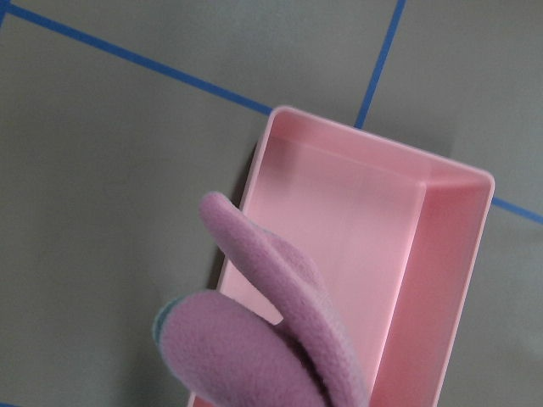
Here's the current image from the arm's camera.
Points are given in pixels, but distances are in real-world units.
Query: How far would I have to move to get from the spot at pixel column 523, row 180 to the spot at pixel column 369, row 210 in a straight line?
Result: around 228 mm
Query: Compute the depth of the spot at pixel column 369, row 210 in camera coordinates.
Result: around 483 mm
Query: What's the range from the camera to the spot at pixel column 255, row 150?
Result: around 451 mm
